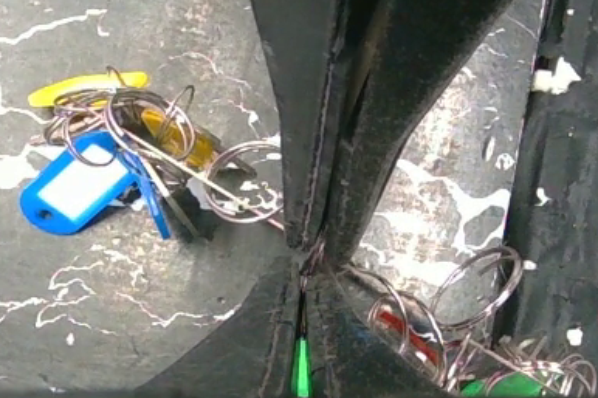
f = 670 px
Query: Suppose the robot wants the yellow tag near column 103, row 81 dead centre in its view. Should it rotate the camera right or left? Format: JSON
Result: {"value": "left"}
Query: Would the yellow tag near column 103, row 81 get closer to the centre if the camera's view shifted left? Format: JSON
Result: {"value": "yes"}
